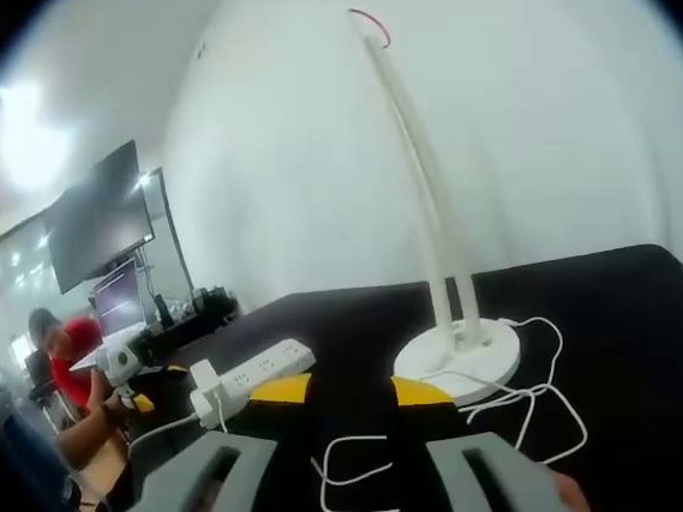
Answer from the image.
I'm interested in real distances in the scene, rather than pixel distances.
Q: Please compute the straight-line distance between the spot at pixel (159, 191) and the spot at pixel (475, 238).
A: That's roughly 302.2 centimeters.
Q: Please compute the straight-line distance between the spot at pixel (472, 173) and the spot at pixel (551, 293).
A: That's roughly 29.3 centimeters.
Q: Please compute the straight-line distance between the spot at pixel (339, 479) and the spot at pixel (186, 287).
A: That's roughly 281.3 centimeters.
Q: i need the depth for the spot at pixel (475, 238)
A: Roughly 49.6 centimeters from the viewpoint.
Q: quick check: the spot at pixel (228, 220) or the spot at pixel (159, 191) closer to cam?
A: The spot at pixel (228, 220) is the nearer one.
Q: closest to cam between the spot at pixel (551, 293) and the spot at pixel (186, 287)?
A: It looks like the spot at pixel (551, 293) is nearer.
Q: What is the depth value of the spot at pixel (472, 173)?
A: The spot at pixel (472, 173) sits about 45.9 centimeters away.
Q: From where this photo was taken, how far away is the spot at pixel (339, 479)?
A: It's 14.4 centimeters away.
